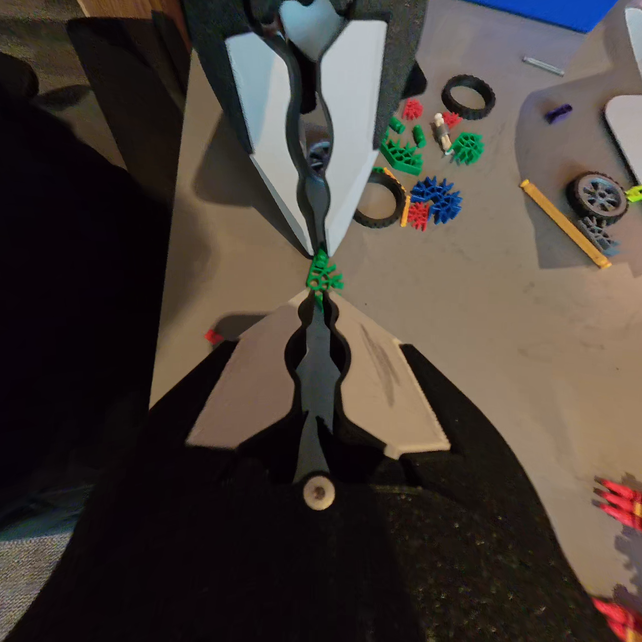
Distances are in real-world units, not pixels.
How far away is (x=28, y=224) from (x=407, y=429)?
234 mm

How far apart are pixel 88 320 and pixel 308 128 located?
0.22 meters

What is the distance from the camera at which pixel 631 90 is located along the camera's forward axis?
10.14 inches

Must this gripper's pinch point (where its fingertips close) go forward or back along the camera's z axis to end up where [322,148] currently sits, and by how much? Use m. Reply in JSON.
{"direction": "forward", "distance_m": 0.053}

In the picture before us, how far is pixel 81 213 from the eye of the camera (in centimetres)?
19.6

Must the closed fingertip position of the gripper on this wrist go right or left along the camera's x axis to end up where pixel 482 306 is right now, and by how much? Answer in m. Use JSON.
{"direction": "right", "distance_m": 0.110}

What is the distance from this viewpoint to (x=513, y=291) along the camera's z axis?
0.19m

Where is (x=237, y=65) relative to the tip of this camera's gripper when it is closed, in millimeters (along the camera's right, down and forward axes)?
(-36, -94, -38)

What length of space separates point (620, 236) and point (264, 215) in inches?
10.75

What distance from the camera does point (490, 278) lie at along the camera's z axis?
19.0 centimetres

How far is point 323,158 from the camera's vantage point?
20.1 centimetres

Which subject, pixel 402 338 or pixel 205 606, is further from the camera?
pixel 402 338

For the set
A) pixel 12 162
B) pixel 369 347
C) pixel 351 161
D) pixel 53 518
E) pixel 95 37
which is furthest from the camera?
pixel 95 37

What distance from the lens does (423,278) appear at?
0.613 ft

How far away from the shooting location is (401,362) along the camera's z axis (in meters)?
0.09

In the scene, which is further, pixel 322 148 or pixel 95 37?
pixel 95 37

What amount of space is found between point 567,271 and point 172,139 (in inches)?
14.77

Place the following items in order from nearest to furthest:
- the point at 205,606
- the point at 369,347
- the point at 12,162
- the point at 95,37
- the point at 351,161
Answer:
1. the point at 205,606
2. the point at 369,347
3. the point at 351,161
4. the point at 12,162
5. the point at 95,37

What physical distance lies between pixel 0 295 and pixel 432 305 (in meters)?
0.25

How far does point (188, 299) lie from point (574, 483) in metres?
0.26

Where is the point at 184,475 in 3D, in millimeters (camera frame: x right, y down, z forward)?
(-29, 33, 58)

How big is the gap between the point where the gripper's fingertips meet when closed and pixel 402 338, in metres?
0.06

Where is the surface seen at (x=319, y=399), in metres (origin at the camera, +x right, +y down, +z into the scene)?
(-0.001, 0.046, 0.159)

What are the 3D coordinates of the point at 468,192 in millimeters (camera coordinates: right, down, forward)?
(115, -100, 210)

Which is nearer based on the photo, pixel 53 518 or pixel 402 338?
pixel 402 338

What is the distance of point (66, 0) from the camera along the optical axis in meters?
1.26

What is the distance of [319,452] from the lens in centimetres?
15.2
